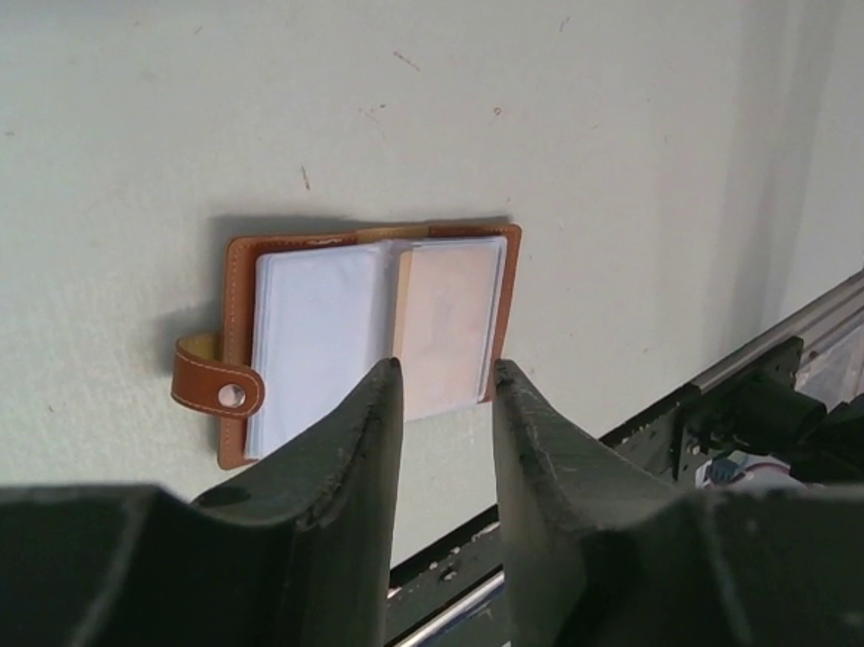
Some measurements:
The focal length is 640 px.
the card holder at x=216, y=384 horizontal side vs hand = left
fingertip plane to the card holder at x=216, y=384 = 0.044 metres
